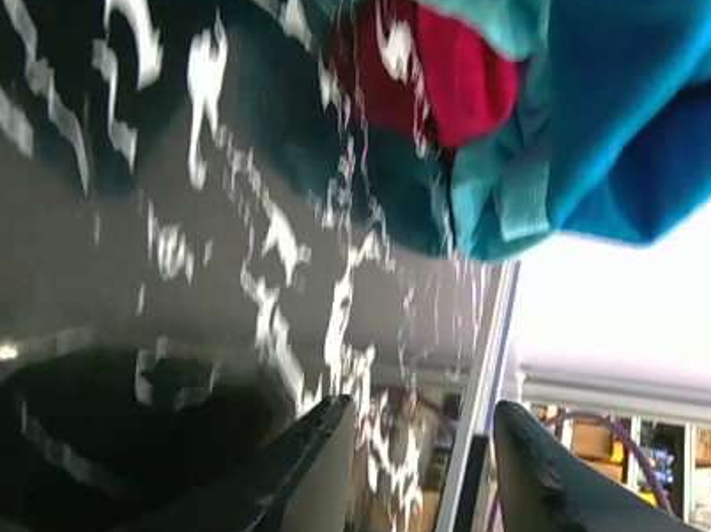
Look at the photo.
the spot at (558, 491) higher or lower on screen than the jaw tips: lower
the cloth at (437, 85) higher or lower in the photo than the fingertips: higher
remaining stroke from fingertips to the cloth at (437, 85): 11.3 cm
